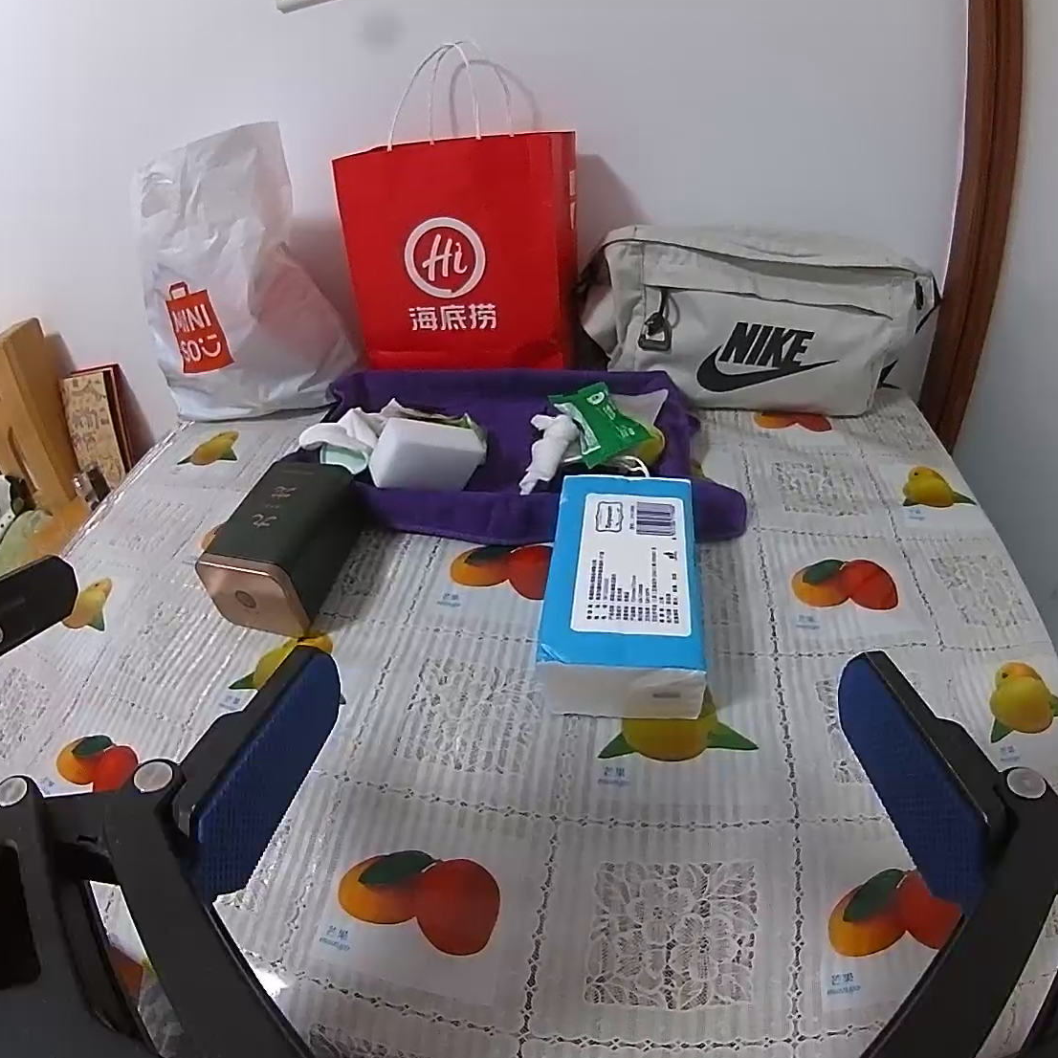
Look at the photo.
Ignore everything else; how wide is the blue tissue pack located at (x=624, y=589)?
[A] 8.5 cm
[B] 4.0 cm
[A] 8.5 cm
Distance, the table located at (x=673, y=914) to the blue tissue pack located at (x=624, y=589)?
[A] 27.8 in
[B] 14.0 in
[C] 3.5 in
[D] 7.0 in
[D] 7.0 in
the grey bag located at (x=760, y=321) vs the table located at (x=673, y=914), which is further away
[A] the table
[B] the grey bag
[B] the grey bag
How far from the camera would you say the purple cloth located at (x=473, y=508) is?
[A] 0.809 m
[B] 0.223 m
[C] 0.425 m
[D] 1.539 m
[C] 0.425 m
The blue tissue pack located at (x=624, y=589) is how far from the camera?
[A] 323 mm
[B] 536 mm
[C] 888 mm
[A] 323 mm
